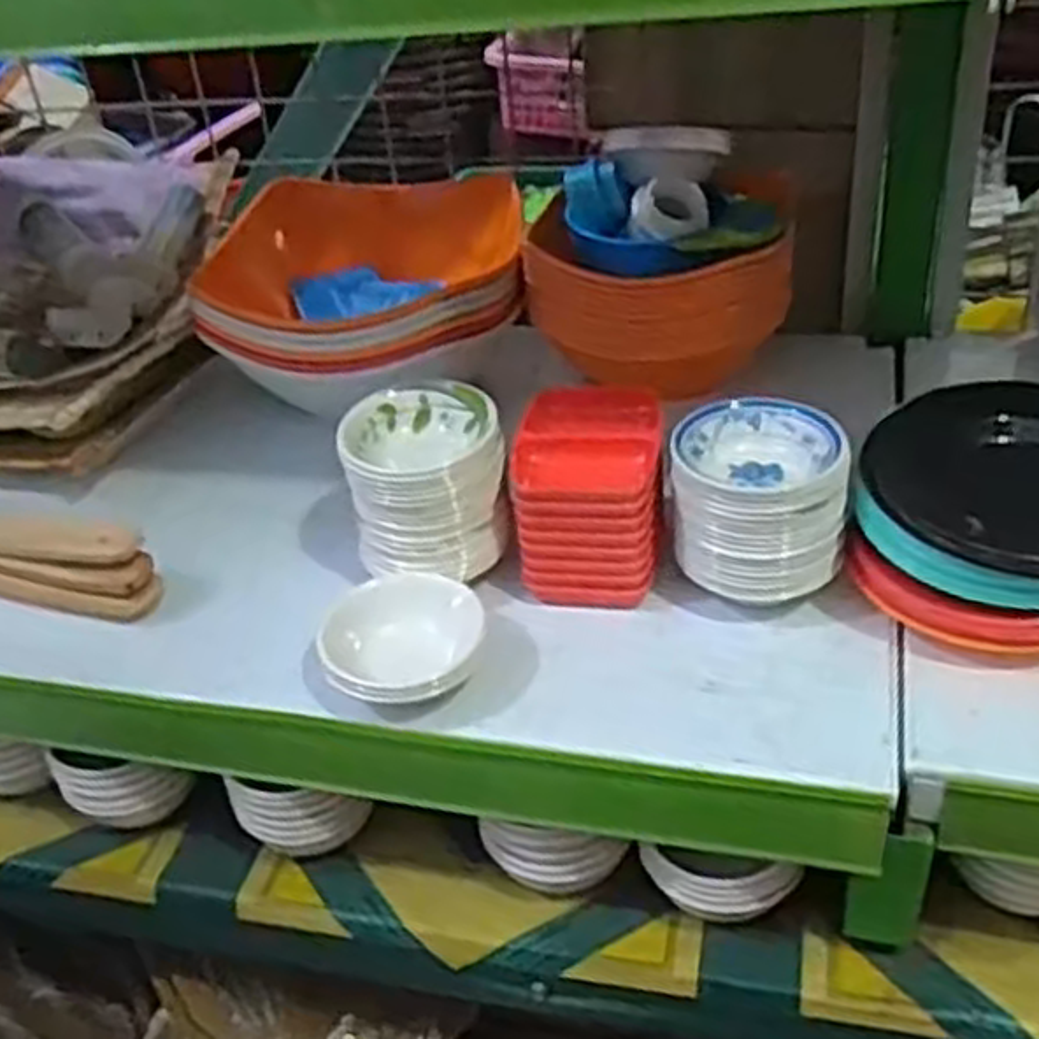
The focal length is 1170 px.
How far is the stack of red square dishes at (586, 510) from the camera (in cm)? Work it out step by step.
Opposite edges: (586, 386), (586, 607)
Real span ≈ 12.4 cm
Span in pixels = 607 - 386 = 221 px
Depth = focal length * real span / span in pixels = 1170 * 12.4 / 221 = 65.6 cm
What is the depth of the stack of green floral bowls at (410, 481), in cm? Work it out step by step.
Opposite edges: (435, 379), (435, 574)
Real span ≈ 11.2 cm
Span in pixels = 574 - 379 = 195 px
Depth = focal length * real span / span in pixels = 1170 * 11.2 / 195 = 67.2 cm
